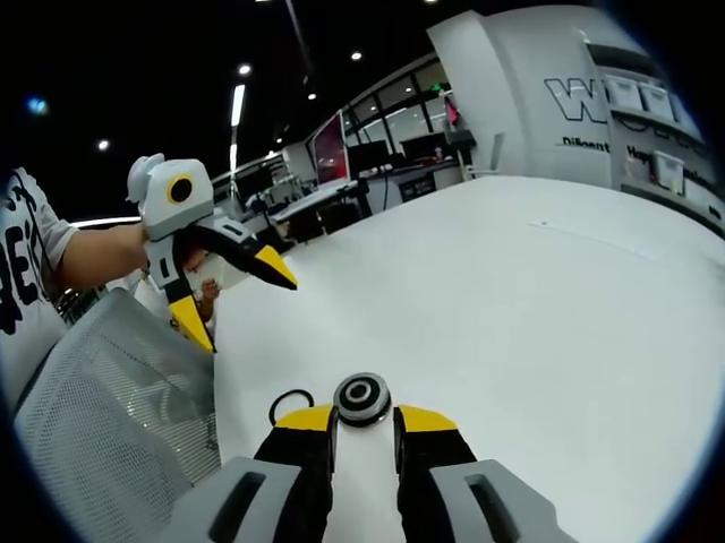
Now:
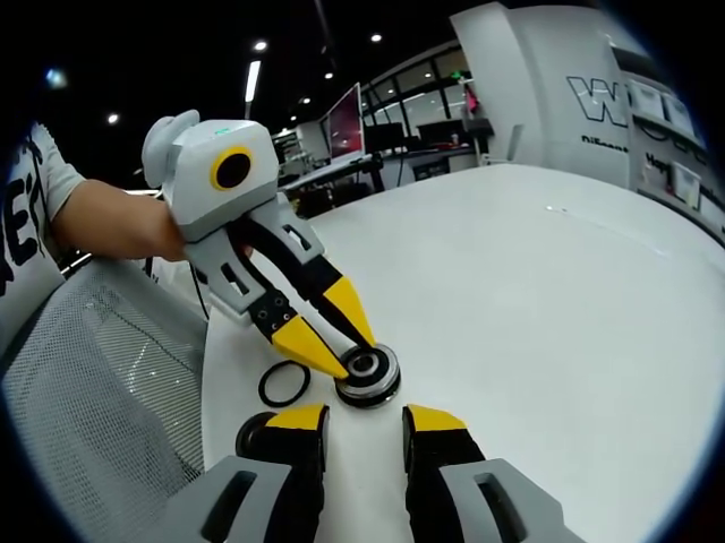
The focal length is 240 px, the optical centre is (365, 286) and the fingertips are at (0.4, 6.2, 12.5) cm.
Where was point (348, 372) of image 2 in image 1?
[345, 399]
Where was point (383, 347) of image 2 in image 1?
[375, 376]
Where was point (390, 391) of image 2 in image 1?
[382, 412]
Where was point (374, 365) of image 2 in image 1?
[367, 392]
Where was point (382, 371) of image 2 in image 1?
[374, 397]
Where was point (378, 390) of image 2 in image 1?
[371, 412]
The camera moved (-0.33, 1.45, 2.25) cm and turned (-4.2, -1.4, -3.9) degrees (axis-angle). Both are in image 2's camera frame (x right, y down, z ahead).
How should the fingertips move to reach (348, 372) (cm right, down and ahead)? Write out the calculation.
Match in image 1: (345, 399)
Lens distortion: small
Corrected for the turn = (345, 399) rotated by (4.2, 1.4, 3.9) degrees = (345, 377)
Disparity in y = 377 - 372 = 5 px, too small to triangulate
Depth by eye: about 13.8 cm
Right of the camera: about -1.0 cm
Down from the camera: about 5.2 cm
From the fingertips = (right, down, depth) - fingertips = (-1.0, 5.2, 13.8) - (0.4, 6.2, 12.5) = (-1.4, -1.0, 1.3) cm
Between the fingers? maybe
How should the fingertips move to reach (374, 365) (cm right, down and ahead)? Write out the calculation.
Match in image 1: (367, 392)
Lens distortion: small
Corrected for the turn = (367, 392) rotated by (4.2, 1.4, 3.9) degrees = (366, 372)
Disparity in x = 366 - 374 = -8 px, too small to triangulate
Depth by eye: about 13.6 cm
Right of the camera: about 0.5 cm
Down from the camera: about 4.7 cm
From the fingertips = (right, down, depth) - fingertips = (0.5, 4.7, 13.6) - (0.4, 6.2, 12.5) = (0.1, -1.5, 1.1) cm
Between the fingers? maybe
